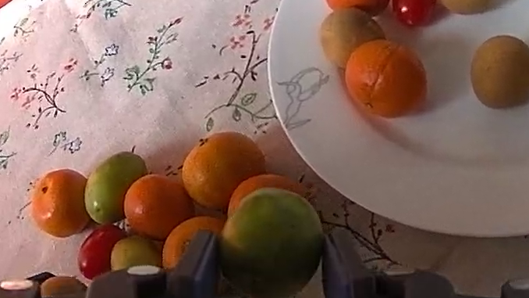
Can I get the width of the tangerine at (x=385, y=78)? -> 0.032m
Check which of the tangerine at (x=385, y=78) and the green fruit at (x=117, y=174) is farther from the camera. -> the green fruit
If you stretched a string from the green fruit at (x=117, y=174) straight to the tangerine at (x=385, y=78), how long would it be? -> 0.124m
